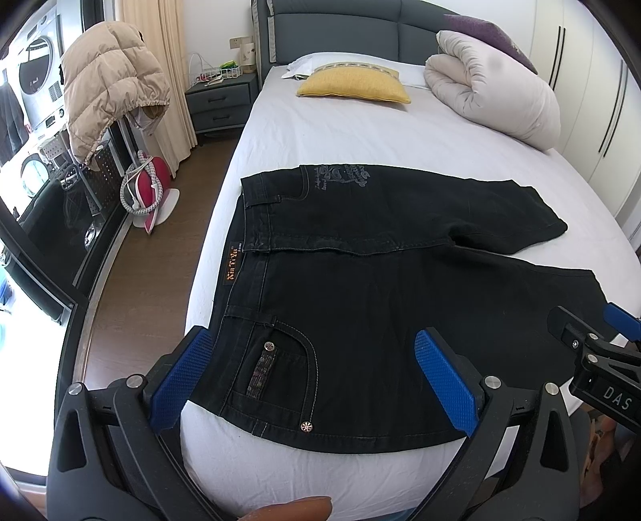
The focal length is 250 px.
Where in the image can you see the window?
(24, 320)

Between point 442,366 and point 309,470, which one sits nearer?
point 442,366

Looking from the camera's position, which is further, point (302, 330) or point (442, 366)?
point (302, 330)

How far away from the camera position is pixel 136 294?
1.055m

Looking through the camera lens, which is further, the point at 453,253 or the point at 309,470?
the point at 453,253

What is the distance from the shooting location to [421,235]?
0.358 meters

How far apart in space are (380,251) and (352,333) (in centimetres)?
12.8

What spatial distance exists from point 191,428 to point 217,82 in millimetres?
2069

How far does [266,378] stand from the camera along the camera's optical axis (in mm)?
231

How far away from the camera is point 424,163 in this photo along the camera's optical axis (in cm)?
58.3

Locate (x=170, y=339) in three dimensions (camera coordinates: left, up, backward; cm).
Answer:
(65.7, -34.6, -93.4)

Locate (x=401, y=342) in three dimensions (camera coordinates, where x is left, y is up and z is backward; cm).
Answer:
(-9.4, -8.9, -25.2)

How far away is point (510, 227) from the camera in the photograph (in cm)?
39.9

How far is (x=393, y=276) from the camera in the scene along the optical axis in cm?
30.7

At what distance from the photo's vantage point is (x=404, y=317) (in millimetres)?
271

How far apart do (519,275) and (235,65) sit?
217.3 cm

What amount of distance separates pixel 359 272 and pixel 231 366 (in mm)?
191

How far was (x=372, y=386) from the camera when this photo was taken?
0.742 feet
